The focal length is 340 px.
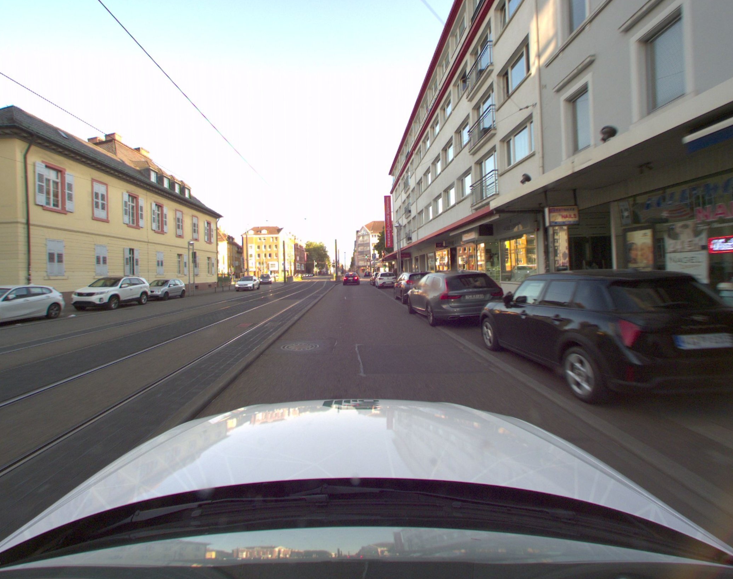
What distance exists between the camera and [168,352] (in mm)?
6463

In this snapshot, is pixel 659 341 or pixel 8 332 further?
pixel 8 332

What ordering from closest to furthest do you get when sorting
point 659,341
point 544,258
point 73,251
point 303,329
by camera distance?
point 659,341, point 303,329, point 544,258, point 73,251

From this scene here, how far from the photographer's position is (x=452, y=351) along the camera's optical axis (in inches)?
263

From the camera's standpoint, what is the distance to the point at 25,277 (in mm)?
16382

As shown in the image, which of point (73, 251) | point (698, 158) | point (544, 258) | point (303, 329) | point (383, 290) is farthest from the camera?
point (383, 290)

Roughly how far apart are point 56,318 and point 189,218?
2221cm

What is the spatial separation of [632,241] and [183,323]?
1219 centimetres

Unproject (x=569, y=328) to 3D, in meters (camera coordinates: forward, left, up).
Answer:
(4.24, -2.37, -0.44)

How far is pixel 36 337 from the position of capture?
31.2ft

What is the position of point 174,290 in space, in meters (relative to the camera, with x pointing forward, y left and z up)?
(23.79, 13.77, -0.05)

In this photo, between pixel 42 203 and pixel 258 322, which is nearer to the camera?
pixel 258 322

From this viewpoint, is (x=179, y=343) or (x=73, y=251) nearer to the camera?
(x=179, y=343)

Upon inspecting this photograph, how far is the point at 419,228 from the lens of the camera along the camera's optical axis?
32.2 metres

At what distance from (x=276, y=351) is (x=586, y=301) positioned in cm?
520

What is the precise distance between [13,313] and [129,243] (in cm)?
1406

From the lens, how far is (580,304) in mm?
4330

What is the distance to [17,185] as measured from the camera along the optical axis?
52.2 ft

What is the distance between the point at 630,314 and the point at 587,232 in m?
9.01

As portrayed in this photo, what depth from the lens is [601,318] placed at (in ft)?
12.5

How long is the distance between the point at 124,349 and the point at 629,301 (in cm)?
831

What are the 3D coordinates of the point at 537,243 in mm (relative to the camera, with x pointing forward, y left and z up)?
(12243, -5875, 1614)

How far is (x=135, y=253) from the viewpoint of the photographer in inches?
996
